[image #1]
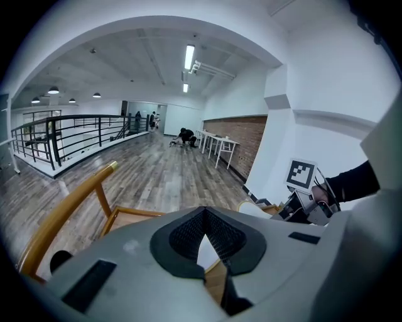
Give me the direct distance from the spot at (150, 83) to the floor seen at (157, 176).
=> Close to 5.06 m.
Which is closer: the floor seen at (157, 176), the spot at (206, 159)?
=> The floor seen at (157, 176) is nearer.
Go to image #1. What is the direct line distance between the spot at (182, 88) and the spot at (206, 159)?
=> Around 4.24 m, point to point.
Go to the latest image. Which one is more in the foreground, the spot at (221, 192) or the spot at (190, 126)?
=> The spot at (221, 192) is closer.
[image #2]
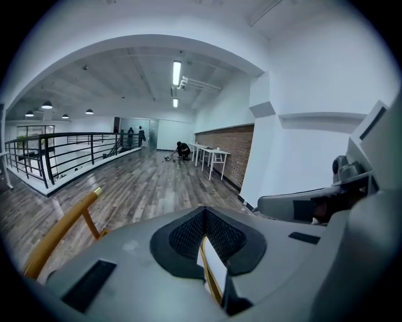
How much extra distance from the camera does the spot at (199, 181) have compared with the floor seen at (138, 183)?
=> Looks like 0.53 m.
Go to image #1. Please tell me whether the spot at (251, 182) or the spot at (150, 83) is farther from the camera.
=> The spot at (150, 83) is more distant.
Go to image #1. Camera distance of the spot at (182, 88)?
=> Its depth is about 4.31 m.
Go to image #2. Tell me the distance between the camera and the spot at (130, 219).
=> 0.87 m or so.
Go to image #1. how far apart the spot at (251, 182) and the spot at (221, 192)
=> 0.56 m or so.
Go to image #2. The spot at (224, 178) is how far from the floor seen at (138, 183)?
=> It's about 2.09 m.
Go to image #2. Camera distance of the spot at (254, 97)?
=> Around 1.19 m.
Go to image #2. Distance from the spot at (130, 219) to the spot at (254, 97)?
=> ~2.37 m
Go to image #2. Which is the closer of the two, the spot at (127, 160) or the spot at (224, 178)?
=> Closer: the spot at (224, 178)
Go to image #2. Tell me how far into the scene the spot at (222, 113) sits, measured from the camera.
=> 2.61 m or so.
